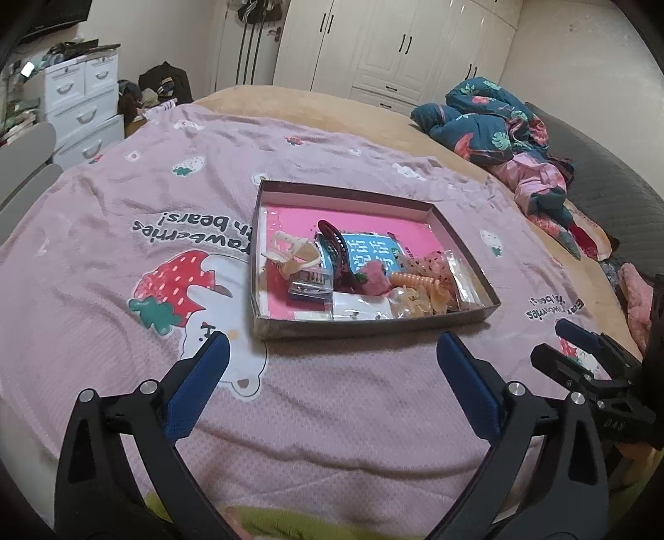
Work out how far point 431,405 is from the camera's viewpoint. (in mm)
around 204mm
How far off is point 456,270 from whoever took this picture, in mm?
around 303mm
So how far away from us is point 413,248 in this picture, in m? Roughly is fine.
around 0.37m
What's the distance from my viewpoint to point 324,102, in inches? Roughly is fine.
around 46in
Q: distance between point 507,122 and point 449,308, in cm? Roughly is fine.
around 124cm
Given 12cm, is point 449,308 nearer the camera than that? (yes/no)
no
